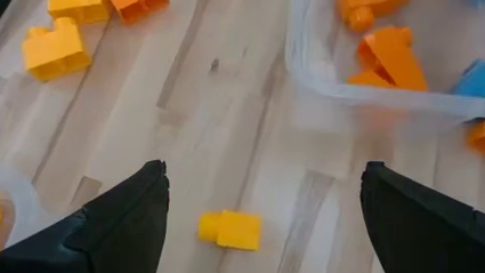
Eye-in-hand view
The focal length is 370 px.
the small yellow block at column 227, row 227 est. width (centimetres) ... 3.1
the small yellow block at column 227, row 227 maximum length (centimetres) ... 5.8
depth of the small yellow block at column 227, row 227 (centimetres) ... 34.0
camera-to-blue block at column 482, row 82 distance (centimetres) ... 38.0
